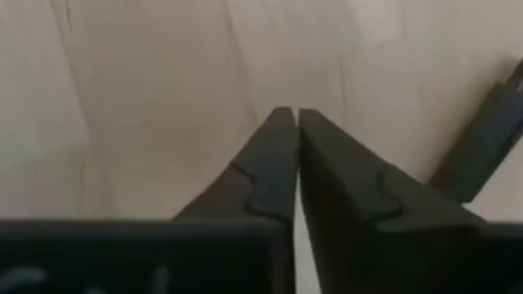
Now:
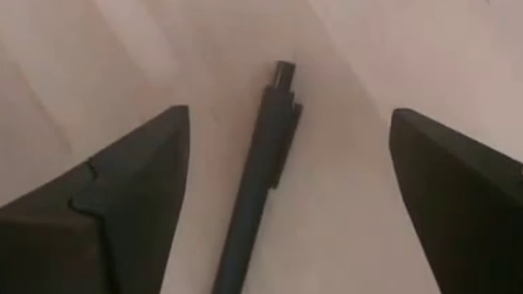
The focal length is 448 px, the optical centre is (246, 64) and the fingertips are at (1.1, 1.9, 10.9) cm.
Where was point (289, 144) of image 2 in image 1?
[506, 153]
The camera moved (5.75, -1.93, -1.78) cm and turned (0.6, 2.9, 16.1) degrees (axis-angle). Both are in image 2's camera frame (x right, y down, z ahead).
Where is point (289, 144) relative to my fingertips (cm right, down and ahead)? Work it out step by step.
In image 1: (506, 153)
Lens distortion: small
Corrected for the turn = (506, 153) rotated by (-0.6, -2.9, -16.1) degrees = (492, 85)
Parallax in x = 492 − 289 = 203 px
Pixels from centre = 492 − 246 = 246 px
Depth = (focal length × move right − pixels from centre × move ahead) ÷ parallax = (448 × 5.75 − 246 × (-1.78)) ÷ 203 = (2576 − (-437.88)) ÷ 203 = 3013.88 ÷ 203 = 14.8 cm
Right of the camera = (x − centre x) × depth ÷ focal length = (289 − 246) × 14.8 ÷ 448 = 1.4 cm
Down from the camera = (y − centre y) × depth ÷ focal length = (144 − 64) × 14.8 ÷ 448 = 2.6 cm
Offset = (right, down, depth) − fingertips = (1.4, 2.6, 14.8) − (1.1, 1.9, 10.9) = (0.3, 0.7, 3.9) cm
Between the fingers? no
